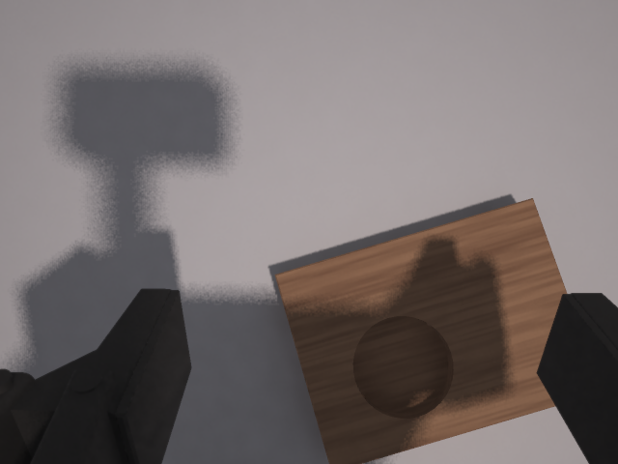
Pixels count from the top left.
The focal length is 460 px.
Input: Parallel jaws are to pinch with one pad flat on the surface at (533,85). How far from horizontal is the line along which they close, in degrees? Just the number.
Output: 90
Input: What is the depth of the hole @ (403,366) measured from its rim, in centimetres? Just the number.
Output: 0.6
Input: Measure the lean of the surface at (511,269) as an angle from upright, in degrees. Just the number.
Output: 90
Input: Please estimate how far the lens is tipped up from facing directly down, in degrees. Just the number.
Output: 6
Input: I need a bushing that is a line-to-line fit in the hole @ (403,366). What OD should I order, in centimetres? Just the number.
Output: 3.4
